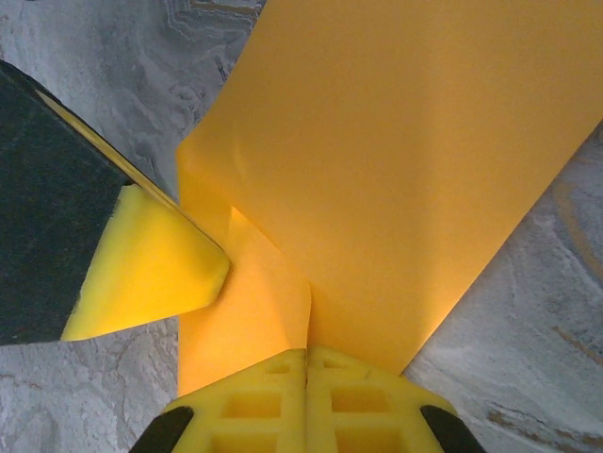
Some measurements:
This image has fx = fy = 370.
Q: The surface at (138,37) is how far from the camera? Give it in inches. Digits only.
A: 5.9
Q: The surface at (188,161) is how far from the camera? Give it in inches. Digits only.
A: 4.9
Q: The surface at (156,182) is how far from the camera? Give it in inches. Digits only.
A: 5.3
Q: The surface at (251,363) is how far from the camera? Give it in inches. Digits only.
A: 4.0
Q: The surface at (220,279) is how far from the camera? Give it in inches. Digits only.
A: 4.1
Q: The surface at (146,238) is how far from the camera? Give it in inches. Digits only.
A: 3.1
